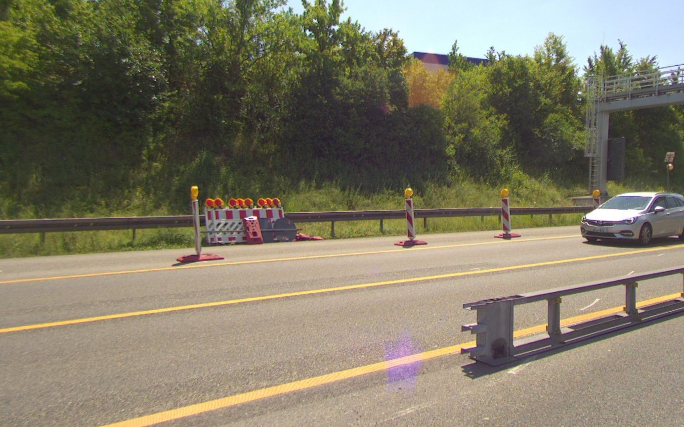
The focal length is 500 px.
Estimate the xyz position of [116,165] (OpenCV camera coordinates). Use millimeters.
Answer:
(-7927, -1639, 18306)

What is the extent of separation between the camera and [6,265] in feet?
33.7

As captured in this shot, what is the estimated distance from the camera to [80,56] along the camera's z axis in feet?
58.9

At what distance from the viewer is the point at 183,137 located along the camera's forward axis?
21.0 metres

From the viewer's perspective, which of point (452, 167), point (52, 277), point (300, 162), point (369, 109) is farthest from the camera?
point (452, 167)

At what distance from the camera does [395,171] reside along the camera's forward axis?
24498mm

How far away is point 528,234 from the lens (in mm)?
16461

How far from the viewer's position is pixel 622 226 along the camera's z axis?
13512mm

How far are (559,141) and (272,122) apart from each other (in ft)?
61.4

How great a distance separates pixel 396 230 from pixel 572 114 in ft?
72.5

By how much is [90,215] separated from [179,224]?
3350 millimetres

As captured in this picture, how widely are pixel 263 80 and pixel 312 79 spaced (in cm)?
235

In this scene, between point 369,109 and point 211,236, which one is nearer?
point 211,236

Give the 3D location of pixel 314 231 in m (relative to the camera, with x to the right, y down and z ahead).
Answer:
(-0.85, 0.54, 16.21)

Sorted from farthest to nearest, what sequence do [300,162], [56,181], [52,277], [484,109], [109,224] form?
1. [484,109]
2. [300,162]
3. [56,181]
4. [109,224]
5. [52,277]

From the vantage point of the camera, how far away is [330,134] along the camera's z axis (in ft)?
78.4

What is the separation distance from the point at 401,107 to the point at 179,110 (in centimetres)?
1094

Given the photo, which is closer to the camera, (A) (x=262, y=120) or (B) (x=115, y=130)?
(B) (x=115, y=130)

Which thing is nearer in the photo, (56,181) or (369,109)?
(56,181)

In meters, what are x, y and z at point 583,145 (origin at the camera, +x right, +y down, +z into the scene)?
(15.33, -4.11, 30.76)

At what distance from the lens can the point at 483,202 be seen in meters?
23.9

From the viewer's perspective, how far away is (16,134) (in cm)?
1806

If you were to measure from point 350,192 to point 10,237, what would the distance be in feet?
39.3
